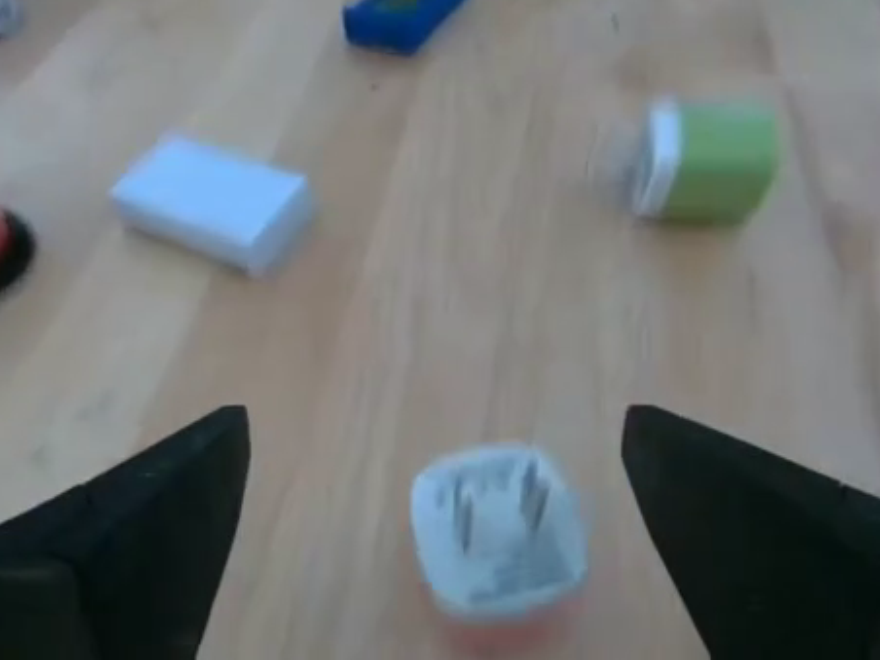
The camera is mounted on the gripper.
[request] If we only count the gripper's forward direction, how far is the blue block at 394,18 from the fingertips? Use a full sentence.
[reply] Counting only the direction the gripper points, the blue block at 394,18 is ahead of the jaw tips by 19.7 centimetres.
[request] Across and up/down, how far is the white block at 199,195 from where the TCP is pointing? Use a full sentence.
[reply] For a straight-on approach to the white block at 199,195, shift the end effector 6.7 centimetres to the left and 2.2 centimetres up.
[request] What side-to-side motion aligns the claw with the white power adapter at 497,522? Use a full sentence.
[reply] I need to move sideways to line up with the white power adapter at 497,522, and the move is 1.1 centimetres to the right.
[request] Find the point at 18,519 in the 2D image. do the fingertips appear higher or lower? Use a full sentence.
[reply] The fingertips are higher in the 2D image.
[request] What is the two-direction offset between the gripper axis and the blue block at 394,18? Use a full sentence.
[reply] Move the gripper 0.3 centimetres to the left and 8.3 centimetres up.
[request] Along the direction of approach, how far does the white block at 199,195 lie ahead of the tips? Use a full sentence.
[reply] The fingertips would draw level with the white block at 199,195 after a forward move of 10.9 centimetres.
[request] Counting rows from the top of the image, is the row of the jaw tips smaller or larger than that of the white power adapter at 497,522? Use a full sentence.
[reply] The row number is smaller for the jaw tips.
